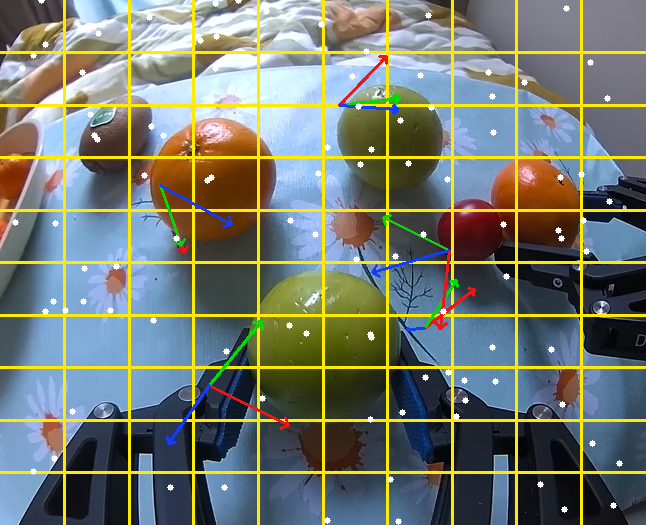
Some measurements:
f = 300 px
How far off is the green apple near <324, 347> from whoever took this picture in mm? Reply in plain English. The depth of the green apple near <324, 347> is 78 mm.
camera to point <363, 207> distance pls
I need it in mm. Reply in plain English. Point <363, 207> sits 157 mm from the camera.
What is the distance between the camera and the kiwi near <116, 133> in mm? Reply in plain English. The distance from the camera to the kiwi near <116, 133> is 140 mm.
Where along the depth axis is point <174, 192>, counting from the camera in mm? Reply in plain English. The distance from the camera to point <174, 192> comes out to 110 mm.
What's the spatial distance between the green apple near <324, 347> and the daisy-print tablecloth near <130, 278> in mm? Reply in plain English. As the crow flies, the green apple near <324, 347> to the daisy-print tablecloth near <130, 278> is 117 mm.
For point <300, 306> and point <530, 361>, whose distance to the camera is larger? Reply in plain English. Between point <530, 361> and point <300, 306>, the one that lies farther from the camera is point <530, 361>.
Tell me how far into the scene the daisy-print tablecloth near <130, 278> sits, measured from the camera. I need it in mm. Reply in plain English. Relative to the camera, the daisy-print tablecloth near <130, 278> sits at a depth of 135 mm.
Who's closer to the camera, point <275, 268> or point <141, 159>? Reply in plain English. The nearer to the camera, of point <275, 268> and point <141, 159>, is point <275, 268>.
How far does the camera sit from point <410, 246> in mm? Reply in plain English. Seen from the camera, point <410, 246> lies at a depth of 149 mm.
